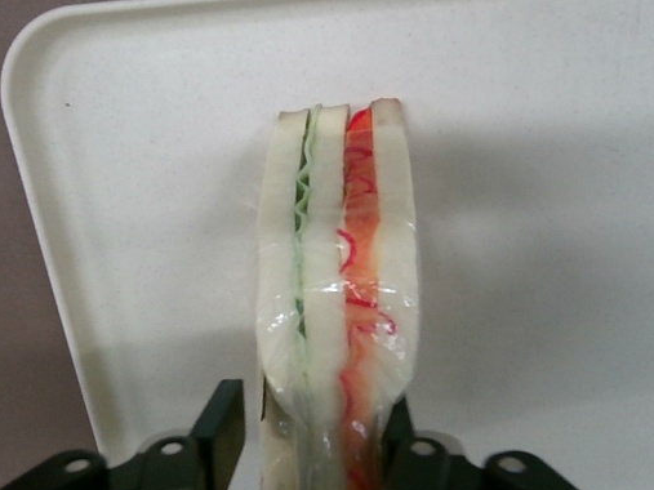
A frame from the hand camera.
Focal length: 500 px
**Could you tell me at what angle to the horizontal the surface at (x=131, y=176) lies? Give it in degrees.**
Around 0°

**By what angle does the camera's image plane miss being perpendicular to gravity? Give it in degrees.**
Around 17°

